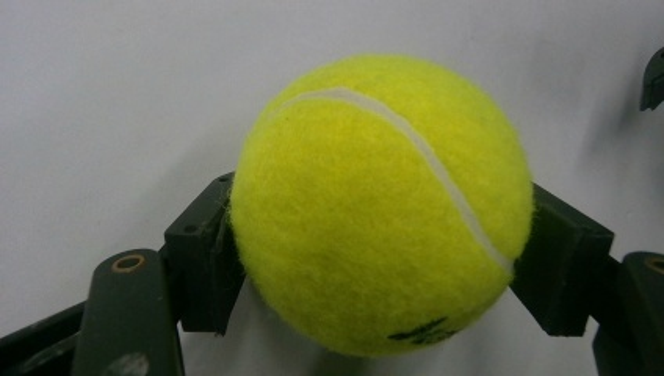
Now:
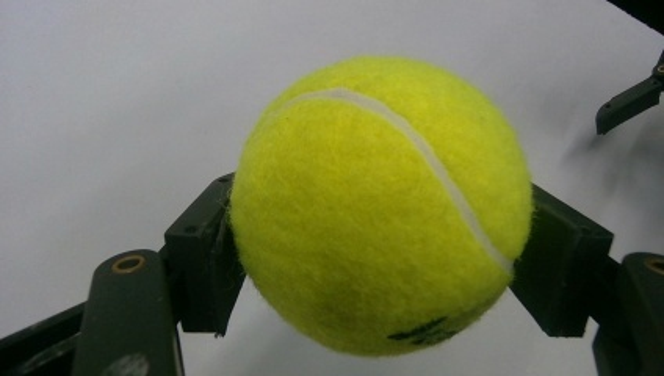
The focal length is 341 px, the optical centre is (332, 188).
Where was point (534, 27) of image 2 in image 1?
out of view
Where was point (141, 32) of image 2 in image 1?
out of view
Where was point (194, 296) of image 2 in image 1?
on the gripper
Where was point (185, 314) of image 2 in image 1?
on the gripper
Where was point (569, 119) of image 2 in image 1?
[566, 86]
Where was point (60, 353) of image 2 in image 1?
on the gripper
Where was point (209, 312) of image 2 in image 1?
on the gripper
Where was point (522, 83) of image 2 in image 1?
[478, 34]
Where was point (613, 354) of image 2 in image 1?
on the gripper
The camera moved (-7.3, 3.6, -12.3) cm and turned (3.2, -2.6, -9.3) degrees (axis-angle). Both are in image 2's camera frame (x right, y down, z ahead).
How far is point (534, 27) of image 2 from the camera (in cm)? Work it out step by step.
Match in image 1: out of view, so can't triangulate
Depth by eye ≈ 32.1 cm
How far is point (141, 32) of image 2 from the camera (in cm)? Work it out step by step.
Match in image 1: out of view, so can't triangulate
Depth by eye ≈ 23.5 cm
